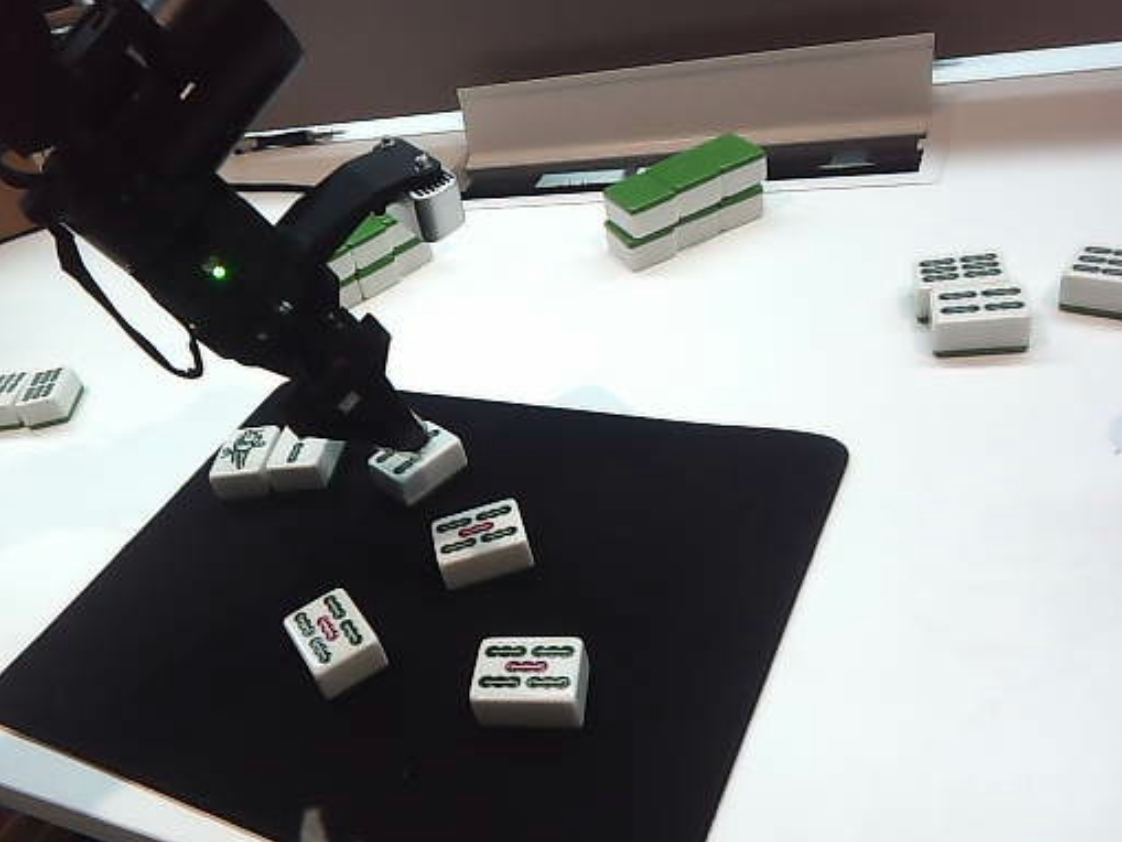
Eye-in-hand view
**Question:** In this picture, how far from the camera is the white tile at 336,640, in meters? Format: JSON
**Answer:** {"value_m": 0.446}

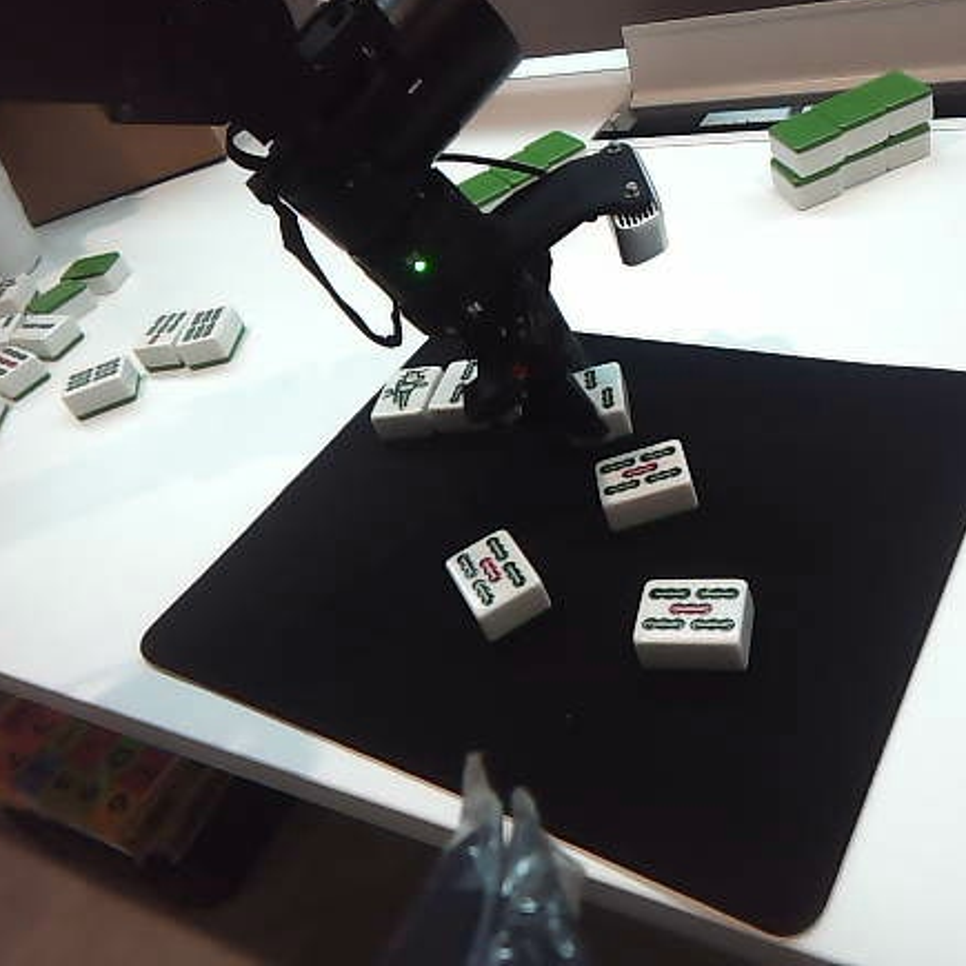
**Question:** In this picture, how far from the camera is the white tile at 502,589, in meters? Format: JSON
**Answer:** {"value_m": 0.441}

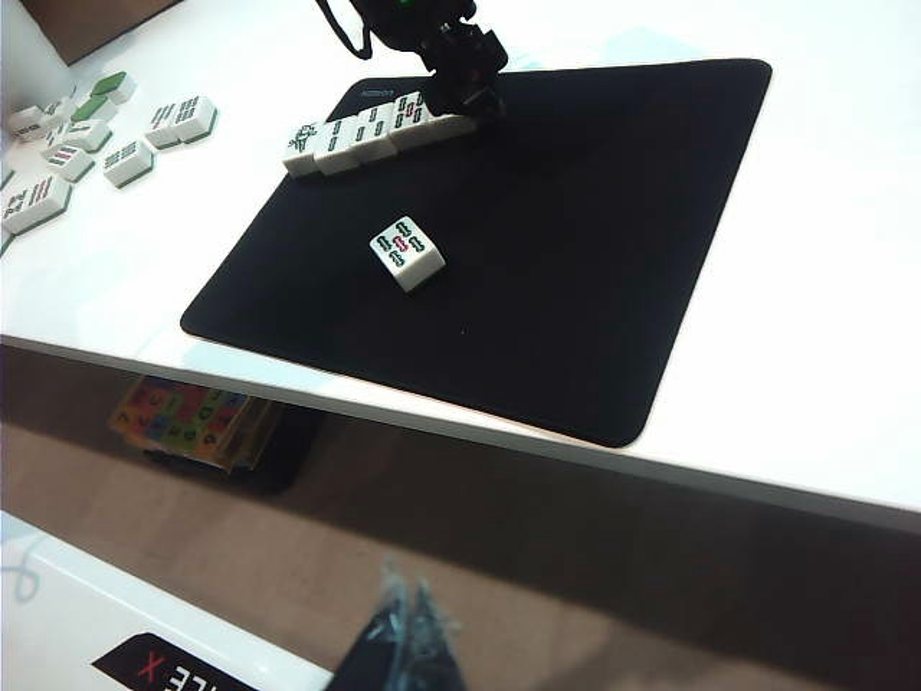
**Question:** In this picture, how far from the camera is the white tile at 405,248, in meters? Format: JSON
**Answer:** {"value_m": 0.416}

